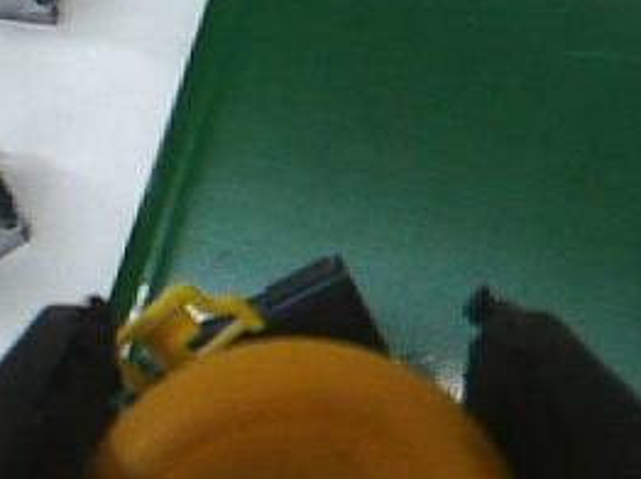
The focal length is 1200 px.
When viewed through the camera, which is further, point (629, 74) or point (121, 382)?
point (629, 74)

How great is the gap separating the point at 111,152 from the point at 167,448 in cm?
20.0

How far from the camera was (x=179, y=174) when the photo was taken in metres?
0.227

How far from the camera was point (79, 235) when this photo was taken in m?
0.294

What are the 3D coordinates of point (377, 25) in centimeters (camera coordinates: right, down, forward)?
(1.1, -4.1, 22.8)

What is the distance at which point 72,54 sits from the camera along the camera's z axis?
0.301m

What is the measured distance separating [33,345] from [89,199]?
186mm

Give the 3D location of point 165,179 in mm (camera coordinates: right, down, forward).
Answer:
(-30, -11, 228)

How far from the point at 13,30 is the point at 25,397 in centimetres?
21.8

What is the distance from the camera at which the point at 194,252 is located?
0.224 m

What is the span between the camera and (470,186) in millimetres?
224

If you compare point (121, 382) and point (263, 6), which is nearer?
point (121, 382)

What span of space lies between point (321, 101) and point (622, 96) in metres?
0.056

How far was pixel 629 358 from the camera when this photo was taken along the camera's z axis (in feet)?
0.717

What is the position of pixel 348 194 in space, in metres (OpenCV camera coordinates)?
(0.005, -0.008, 0.224)

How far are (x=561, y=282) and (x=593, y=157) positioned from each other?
24 mm

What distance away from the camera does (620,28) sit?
0.227 meters

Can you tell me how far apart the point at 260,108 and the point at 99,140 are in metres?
0.083

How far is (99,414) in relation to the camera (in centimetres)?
12.3

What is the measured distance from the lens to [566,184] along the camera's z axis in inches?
8.78
